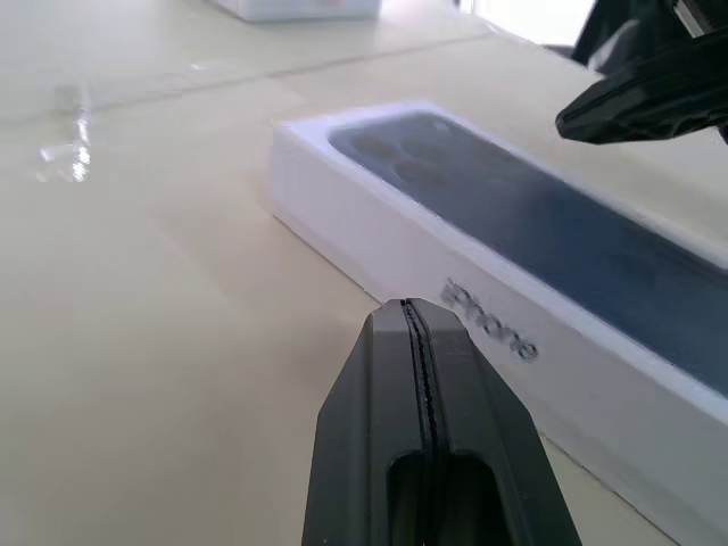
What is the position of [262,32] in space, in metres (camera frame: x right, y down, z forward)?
(-0.064, -0.149, 0.273)

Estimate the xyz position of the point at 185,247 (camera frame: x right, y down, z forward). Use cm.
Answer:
(-5.1, -0.8, 12.7)

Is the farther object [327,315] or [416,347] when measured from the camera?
[327,315]

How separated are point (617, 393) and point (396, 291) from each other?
59mm

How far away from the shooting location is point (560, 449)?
11.1 centimetres

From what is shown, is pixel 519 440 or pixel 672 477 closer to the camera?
pixel 519 440

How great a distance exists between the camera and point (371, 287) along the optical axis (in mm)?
132

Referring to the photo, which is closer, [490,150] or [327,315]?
[327,315]

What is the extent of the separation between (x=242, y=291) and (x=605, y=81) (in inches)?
5.99

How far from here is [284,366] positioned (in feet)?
0.353

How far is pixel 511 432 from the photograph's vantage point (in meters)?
0.062

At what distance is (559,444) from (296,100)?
18.5 cm

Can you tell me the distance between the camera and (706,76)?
5.67 inches

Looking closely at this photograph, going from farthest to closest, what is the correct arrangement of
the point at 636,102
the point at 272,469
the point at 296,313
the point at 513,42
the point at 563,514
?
the point at 513,42
the point at 636,102
the point at 296,313
the point at 272,469
the point at 563,514

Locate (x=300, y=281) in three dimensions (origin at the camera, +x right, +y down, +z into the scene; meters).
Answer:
(-0.019, 0.002, 0.129)

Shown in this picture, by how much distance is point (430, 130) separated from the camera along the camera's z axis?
16.7 centimetres

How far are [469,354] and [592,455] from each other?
0.059 meters

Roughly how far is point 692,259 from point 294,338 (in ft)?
0.418

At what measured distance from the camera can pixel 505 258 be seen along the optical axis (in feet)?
0.364

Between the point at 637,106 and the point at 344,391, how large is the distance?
15.5 centimetres

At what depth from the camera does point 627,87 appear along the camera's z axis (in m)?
0.158

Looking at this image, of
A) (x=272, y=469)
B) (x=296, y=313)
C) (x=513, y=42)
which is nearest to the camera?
(x=272, y=469)

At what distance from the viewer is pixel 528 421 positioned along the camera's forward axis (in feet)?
0.214
